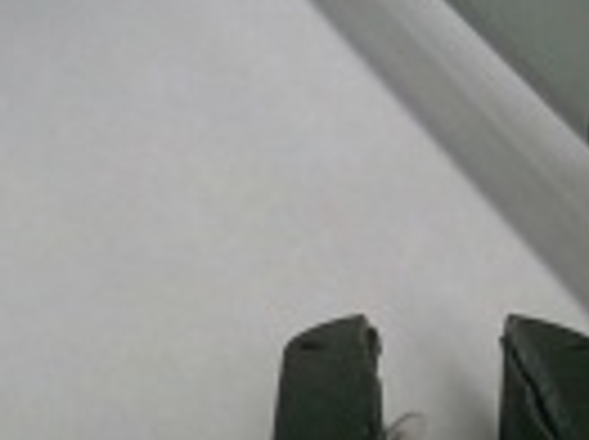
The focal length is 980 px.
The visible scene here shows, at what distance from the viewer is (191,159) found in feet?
0.477

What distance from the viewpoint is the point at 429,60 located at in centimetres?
15.0

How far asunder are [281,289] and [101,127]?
41 mm

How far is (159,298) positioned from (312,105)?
0.038 meters

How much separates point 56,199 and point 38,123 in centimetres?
1.6

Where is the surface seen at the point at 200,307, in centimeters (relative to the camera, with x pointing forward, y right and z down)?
(13.1, -1.2, 1.2)

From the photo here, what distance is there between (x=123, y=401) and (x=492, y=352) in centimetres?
4.7

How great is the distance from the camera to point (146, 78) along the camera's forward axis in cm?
15.6

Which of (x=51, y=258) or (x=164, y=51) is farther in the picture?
(x=164, y=51)

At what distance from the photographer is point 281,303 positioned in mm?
129

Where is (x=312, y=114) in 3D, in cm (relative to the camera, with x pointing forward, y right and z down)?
(14.7, 0.3, -1.5)

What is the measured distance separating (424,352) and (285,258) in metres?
0.024

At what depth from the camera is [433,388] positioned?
11.9 centimetres

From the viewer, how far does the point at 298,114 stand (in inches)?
5.81

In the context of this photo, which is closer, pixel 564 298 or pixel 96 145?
pixel 564 298

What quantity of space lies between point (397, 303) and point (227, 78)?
4.8 cm

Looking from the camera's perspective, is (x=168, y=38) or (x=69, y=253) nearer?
(x=69, y=253)

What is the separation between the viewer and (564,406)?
77 millimetres

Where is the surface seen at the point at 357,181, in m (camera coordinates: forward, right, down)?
(0.139, 0.009, -0.005)

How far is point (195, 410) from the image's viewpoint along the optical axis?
4.81 inches

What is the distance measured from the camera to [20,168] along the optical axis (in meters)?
0.149
